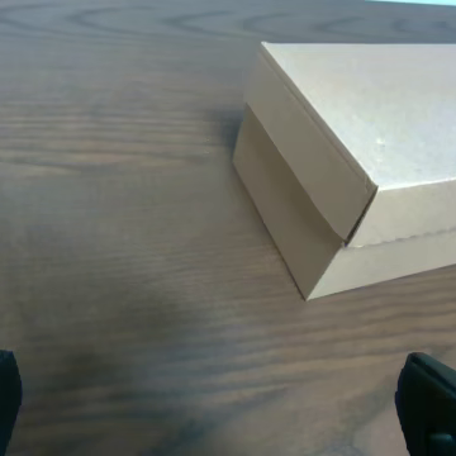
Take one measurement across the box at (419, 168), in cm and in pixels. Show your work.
Actual span: about 15.9 cm
Opposite edges: (419, 271), (421, 44)
Span in pixels = sqrt((421 - 419)^2 + (271 - 44)^2) = 227 px
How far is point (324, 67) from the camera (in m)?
0.246
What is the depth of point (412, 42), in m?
0.561
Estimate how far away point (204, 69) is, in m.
0.425
